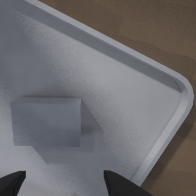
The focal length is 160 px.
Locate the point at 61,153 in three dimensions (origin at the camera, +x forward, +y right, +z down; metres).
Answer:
(0.173, -0.041, 0.063)

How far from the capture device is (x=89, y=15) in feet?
0.482

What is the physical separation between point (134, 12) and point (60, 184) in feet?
0.657

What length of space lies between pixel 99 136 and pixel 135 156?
0.048 metres

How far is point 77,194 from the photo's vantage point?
18.7cm

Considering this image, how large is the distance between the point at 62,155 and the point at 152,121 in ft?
0.345

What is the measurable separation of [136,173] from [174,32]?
155 millimetres

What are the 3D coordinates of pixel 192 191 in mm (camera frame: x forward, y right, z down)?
(203, 114, 114)

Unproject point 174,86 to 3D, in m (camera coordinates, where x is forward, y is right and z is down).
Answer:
(0.167, 0.077, -0.011)

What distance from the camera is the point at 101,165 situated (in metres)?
0.181

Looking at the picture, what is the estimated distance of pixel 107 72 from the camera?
6.19 inches

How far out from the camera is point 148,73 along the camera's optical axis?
16.1 centimetres

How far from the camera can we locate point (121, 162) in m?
0.182

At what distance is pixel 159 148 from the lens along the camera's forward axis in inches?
6.75

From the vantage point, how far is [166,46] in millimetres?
160

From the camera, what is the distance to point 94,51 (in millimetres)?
152
